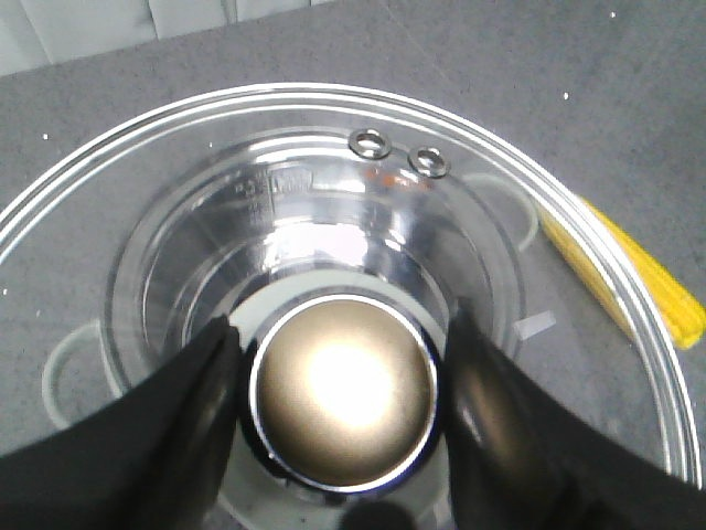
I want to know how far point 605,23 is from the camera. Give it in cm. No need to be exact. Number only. 69
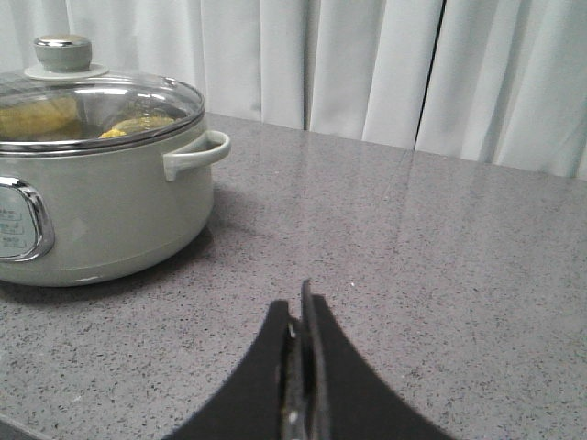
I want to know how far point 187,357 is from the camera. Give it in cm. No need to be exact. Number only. 34
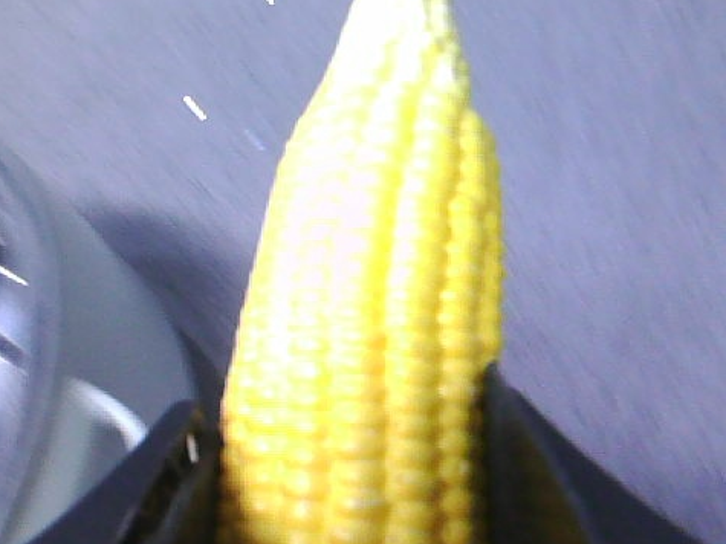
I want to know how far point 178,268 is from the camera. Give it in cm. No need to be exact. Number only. 39
